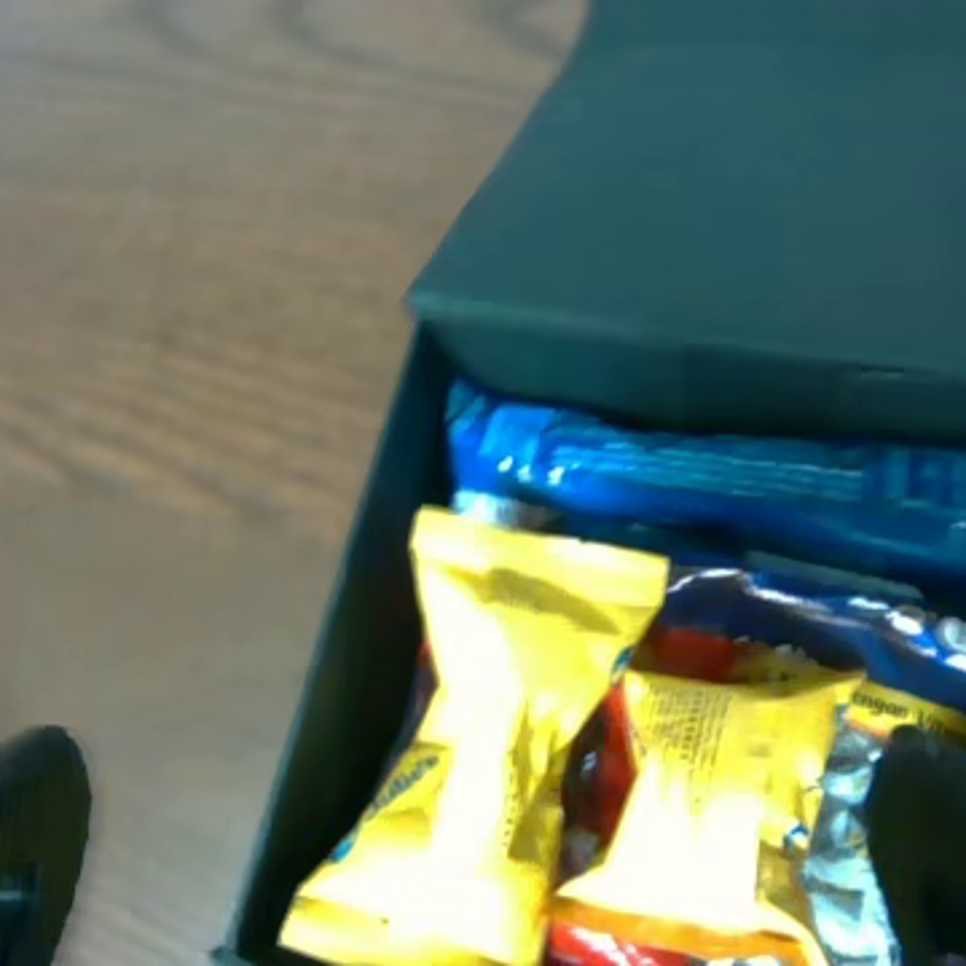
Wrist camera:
Q1. Would swinging the camera left bring the eclipse box at (825, 229) closer to the middle of the image?
A1. no

Q2. Does moving the yellow packet at (430, 886) a short way to the left in the image take it farther from the blue packet at (932, 513)?
A2. yes

Q3. Scanning the image right to left, which of the yellow packet at (430, 886) or the blue packet at (932, 513) would the arm reach last?
A3. the yellow packet

